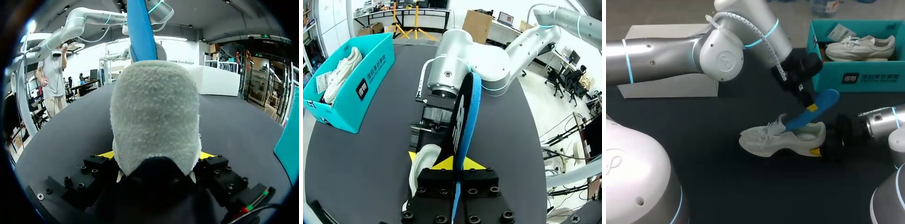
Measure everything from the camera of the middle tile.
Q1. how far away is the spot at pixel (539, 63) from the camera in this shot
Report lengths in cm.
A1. 292.1 cm

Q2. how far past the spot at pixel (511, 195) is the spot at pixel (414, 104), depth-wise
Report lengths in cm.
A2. 12.8 cm

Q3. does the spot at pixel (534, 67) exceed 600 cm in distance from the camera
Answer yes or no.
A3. no

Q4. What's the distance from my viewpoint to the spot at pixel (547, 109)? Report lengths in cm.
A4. 173.5 cm

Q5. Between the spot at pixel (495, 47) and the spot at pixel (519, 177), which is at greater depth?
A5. the spot at pixel (519, 177)

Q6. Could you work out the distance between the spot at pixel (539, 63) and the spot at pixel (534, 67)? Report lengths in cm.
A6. 69.9 cm

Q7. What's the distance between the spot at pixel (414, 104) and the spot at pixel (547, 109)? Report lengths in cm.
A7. 229.5 cm

